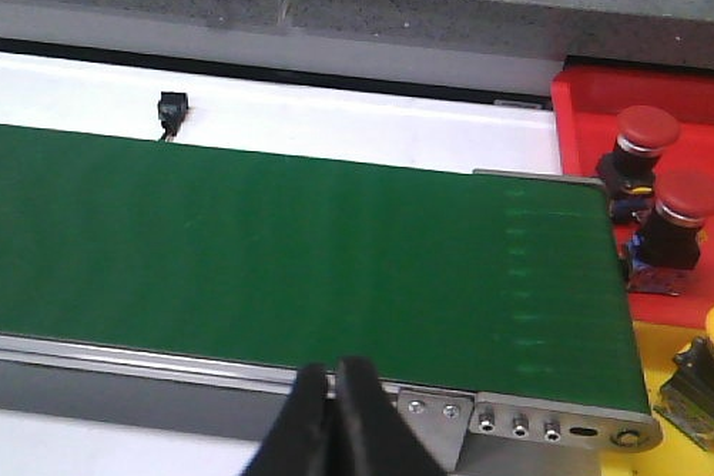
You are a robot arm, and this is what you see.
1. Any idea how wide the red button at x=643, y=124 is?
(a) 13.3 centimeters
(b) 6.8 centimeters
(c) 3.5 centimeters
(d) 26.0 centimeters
c
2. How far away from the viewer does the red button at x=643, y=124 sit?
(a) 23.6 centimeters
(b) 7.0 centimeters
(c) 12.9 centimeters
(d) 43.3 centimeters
d
